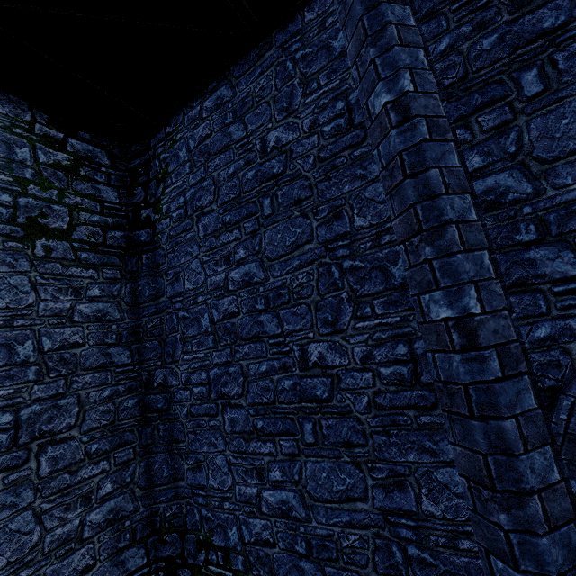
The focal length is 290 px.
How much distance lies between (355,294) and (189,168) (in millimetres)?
4301

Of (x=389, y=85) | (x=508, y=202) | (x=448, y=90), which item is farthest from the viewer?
(x=448, y=90)

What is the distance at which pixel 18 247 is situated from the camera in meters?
4.78

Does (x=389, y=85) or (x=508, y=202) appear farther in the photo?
(x=508, y=202)

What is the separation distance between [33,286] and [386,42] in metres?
5.94

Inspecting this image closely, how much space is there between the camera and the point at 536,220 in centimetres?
296

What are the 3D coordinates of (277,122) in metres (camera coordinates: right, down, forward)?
(-0.17, -2.73, 4.75)

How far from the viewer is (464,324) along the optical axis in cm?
167

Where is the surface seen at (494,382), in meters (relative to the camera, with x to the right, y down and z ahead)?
(1.13, 0.52, 1.58)

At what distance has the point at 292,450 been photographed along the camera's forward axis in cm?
422

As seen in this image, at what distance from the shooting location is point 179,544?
5.25m

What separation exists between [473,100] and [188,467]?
23.1ft

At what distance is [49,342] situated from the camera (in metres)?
4.82

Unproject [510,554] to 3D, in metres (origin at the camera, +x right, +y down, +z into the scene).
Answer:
(1.16, 1.39, 1.50)

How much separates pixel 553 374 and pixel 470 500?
191cm

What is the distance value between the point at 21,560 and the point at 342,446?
4681 mm

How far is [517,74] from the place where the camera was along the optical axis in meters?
3.12

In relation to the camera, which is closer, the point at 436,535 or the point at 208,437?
the point at 436,535

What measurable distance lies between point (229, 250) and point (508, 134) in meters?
4.08

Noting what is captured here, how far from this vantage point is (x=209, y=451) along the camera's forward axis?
5.06m

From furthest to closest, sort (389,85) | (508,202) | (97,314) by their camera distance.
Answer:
(97,314) → (508,202) → (389,85)

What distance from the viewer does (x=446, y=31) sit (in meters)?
3.51

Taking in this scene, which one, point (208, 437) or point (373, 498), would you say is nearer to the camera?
point (373, 498)
